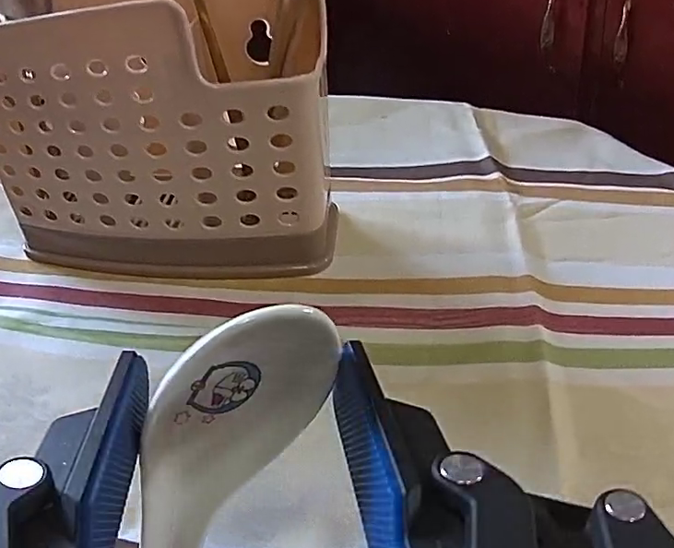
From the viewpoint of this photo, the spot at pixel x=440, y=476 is 8.0 cm away.
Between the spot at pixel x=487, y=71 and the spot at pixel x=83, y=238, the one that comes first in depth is the spot at pixel x=83, y=238.
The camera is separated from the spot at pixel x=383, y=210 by 32.3 cm.
